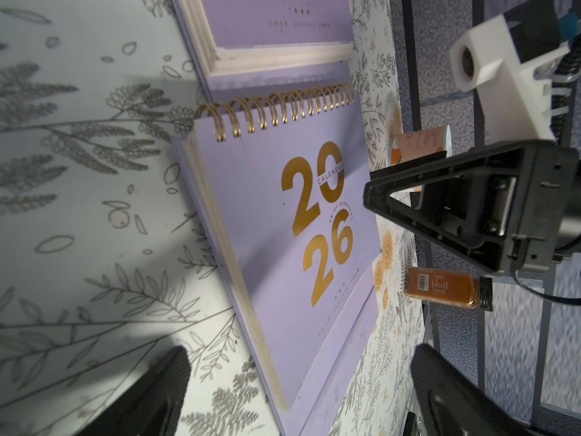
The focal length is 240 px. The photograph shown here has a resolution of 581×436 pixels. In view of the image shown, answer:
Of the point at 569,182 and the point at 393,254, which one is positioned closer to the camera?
the point at 569,182

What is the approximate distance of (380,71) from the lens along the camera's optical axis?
28.0 cm

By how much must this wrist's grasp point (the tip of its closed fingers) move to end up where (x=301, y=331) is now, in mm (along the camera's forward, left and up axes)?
(43, -4, -10)

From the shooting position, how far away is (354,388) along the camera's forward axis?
0.229 m

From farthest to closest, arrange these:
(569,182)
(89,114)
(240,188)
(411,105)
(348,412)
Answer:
(411,105) → (348,412) → (569,182) → (240,188) → (89,114)

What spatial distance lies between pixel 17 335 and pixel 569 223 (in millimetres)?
248

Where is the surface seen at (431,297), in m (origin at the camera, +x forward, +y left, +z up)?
(0.347, -0.205, -0.108)

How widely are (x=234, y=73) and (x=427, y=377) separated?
135 millimetres

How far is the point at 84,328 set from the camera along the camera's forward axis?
7.6 centimetres

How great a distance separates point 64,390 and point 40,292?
0.028m

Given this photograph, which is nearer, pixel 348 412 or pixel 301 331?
pixel 301 331

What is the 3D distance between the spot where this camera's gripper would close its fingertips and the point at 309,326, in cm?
5.0

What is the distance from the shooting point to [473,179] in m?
0.136

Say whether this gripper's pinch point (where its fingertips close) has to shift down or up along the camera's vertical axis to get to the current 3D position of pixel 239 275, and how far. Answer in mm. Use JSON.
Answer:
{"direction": "up", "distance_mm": 28}

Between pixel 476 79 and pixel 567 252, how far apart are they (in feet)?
0.391

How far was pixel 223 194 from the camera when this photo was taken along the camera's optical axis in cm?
9.3

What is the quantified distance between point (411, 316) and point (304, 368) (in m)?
0.338

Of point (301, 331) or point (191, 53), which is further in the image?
point (301, 331)

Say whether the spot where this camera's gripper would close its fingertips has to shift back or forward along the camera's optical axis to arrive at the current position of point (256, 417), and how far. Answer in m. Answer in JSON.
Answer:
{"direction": "forward", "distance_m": 0.036}

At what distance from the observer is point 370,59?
0.843 ft

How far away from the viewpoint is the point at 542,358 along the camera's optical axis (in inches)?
17.59

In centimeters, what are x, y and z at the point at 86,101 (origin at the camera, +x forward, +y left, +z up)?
(7.6, 6.1, 3.3)

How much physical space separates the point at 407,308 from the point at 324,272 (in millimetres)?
300

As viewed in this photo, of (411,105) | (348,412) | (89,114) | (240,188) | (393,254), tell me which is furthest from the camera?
(411,105)

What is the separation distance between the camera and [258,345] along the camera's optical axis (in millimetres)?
116

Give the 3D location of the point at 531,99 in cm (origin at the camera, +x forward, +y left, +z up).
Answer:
(14.1, -14.4, 6.7)

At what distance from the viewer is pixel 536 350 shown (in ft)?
1.464
